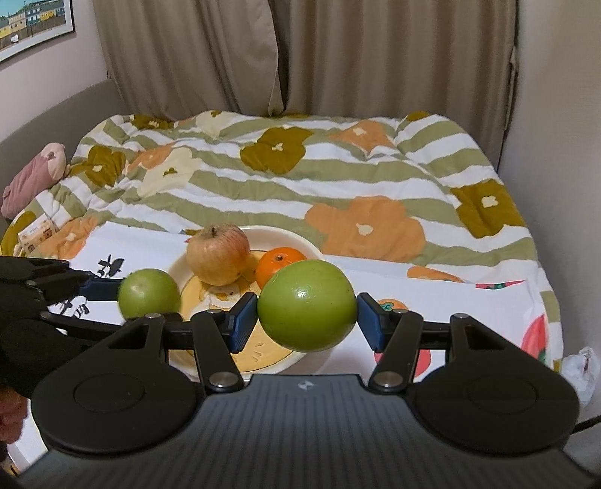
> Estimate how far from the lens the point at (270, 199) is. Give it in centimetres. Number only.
75.7
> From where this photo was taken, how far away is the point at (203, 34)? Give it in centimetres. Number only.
103.3
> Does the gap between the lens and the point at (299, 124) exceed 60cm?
yes
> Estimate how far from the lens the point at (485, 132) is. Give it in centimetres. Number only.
105.3
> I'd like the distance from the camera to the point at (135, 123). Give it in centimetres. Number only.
122.2
